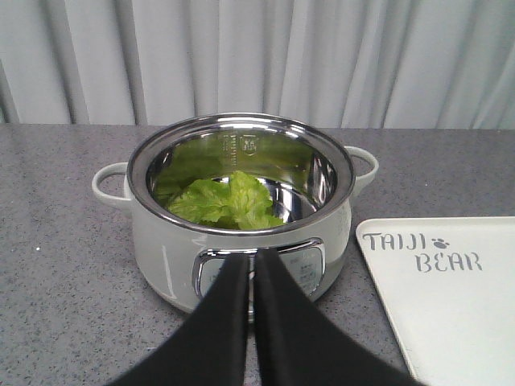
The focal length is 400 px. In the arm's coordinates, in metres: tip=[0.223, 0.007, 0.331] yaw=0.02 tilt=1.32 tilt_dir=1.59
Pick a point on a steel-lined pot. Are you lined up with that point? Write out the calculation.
Steel-lined pot: at (165, 249)
Going straight down, the gripper lands: below the picture
Error right in the picture ≈ -0.069 m
Error up in the picture ≈ 0.171 m
Picture right, in the arm's axes = (cos(yaw), sin(yaw)) = (cos(0.02), sin(0.02)) = (1.000, 0.020)
Picture up, in the arm's axes = (-sin(yaw), cos(yaw)) = (-0.020, 1.000)
Move = error right * picture right + error up * picture up = -0.069 * (1.000, 0.020) + 0.171 * (-0.020, 1.000) = (-0.072, 0.170) m
Goal = tip + move = (0.223, 0.007) + (-0.072, 0.170) = (0.151, 0.177) m
Distance to move = sqrt((-0.072)^2 + 0.170^2) = 0.185 m
Lined up (within 0.02 m)? 0.185 >= 0.02, so no
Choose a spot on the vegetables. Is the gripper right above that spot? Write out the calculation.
Vegetables: at (228, 202)
Going straight down, the gripper lands: below the picture
Error right in the picture ≈ -0.015 m
Error up in the picture ≈ 0.286 m
Picture right, in the arm's axes = (cos(yaw), sin(yaw)) = (cos(0.02), sin(0.02)) = (1.000, 0.020)
Picture up, in the arm's axes = (-sin(yaw), cos(yaw)) = (-0.020, 1.000)
Move = error right * picture right + error up * picture up = -0.015 * (1.000, 0.020) + 0.286 * (-0.020, 1.000) = (-0.021, 0.286) m
Goal = tip + move = (0.223, 0.007) + (-0.021, 0.286) = (0.202, 0.293) m
Distance to move = sqrt((-0.021)^2 + 0.286^2) = 0.287 m
Lined up (within 0.02 m)? 0.287 >= 0.02, so no
